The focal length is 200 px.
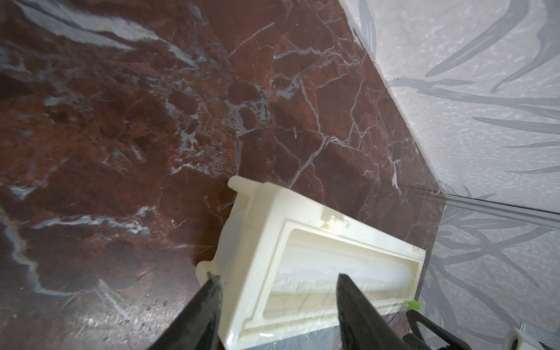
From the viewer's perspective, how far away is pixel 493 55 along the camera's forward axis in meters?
0.26

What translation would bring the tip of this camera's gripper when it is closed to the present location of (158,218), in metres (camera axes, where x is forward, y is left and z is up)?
(0.052, 0.091, 0.019)

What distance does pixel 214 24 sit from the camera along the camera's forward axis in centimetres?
15.3

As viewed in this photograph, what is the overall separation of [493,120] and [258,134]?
17.27 inches

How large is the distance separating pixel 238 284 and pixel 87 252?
0.347 ft

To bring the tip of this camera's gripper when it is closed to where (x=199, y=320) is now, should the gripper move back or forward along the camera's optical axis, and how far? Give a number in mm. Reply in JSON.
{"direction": "back", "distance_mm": 25}

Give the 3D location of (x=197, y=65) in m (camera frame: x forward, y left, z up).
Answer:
(0.149, 0.062, 0.077)

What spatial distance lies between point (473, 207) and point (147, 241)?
936mm

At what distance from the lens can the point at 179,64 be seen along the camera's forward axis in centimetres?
14.2

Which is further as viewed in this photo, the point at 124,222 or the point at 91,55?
the point at 124,222

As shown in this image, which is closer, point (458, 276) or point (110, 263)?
point (110, 263)

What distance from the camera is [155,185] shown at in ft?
0.47

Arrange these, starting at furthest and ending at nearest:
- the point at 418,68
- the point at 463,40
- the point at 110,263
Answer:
the point at 418,68 → the point at 463,40 → the point at 110,263

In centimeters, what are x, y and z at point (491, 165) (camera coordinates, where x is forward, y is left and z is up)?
(47.4, -51.5, 1.9)

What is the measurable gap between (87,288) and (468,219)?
3.184 ft

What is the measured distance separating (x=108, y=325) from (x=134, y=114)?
139mm

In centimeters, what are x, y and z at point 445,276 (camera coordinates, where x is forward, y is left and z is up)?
(67.6, -57.6, -33.3)

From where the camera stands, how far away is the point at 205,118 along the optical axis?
0.519ft

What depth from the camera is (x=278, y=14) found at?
18.6cm

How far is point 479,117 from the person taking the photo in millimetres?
356

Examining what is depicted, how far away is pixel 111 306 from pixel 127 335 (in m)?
0.03

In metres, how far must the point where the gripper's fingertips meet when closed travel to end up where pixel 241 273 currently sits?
0.02

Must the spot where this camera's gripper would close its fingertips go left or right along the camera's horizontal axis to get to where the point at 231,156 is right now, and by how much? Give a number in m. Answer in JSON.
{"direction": "left", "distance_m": 0.043}

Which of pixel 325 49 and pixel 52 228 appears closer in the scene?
pixel 52 228

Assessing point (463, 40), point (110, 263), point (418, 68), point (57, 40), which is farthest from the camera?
point (418, 68)

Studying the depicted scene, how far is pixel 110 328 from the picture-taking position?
0.14 metres

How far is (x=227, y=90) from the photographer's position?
0.17 meters
